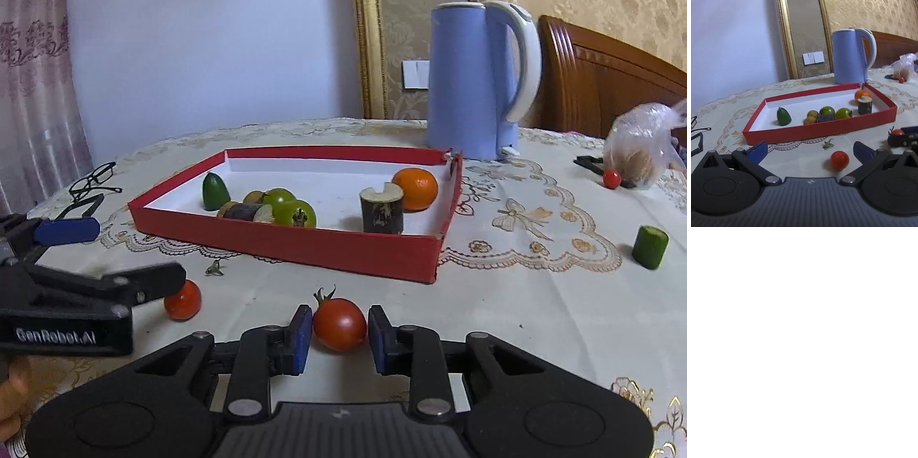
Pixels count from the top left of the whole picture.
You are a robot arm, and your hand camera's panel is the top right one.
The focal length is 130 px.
Checking the spot at (825,210) against the spot at (878,136), the one with less depth is the spot at (825,210).
From where the picture was taken, the blue kettle at (849,55) is about 440 mm away.
Seen from the camera, the red tray at (819,130) lies at a depth of 222 mm.
